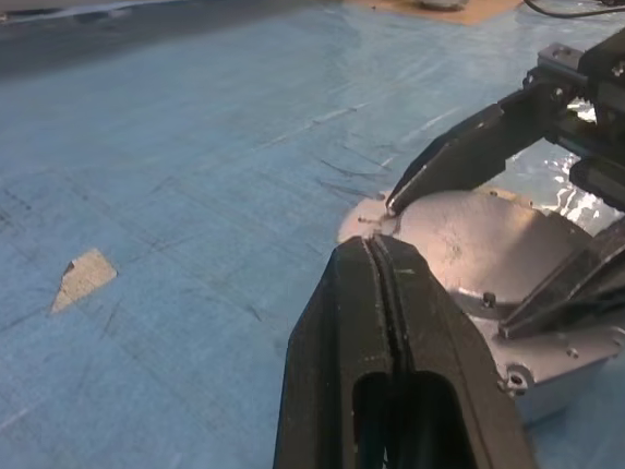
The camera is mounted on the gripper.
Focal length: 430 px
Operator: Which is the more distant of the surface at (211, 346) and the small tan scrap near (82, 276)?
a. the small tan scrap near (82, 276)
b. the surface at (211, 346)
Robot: a
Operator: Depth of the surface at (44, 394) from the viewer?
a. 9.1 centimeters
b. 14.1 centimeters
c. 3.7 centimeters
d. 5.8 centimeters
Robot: b
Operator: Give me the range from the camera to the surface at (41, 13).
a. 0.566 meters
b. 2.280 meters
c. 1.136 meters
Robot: a
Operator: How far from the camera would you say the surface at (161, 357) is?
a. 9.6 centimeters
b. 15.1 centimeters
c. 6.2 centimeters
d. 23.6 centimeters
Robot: b
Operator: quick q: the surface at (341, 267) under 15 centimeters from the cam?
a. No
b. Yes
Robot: b
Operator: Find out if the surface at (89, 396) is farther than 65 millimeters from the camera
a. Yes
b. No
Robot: a
